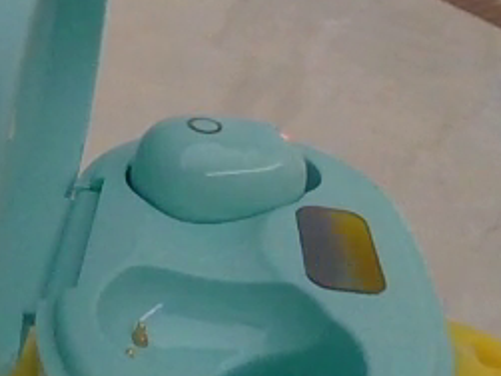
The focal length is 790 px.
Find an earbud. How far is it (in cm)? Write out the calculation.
Location: (204, 169)
Opposite edges: (132, 164), (306, 178)
Span in pixels = √((306 - 132)² + (178 - 164)²) = 175 px
Actual span ≈ 2.0 cm
Depth = focal length × actual span / span in pixels = 790 × 2.0 / 175 = 9.0 cm
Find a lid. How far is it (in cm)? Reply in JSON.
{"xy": [0, 49], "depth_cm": 4.9}
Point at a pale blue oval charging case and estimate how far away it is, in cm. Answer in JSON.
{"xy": [226, 299], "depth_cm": 7.8}
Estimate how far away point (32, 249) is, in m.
0.08
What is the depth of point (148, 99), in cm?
49.8
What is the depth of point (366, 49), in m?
0.60
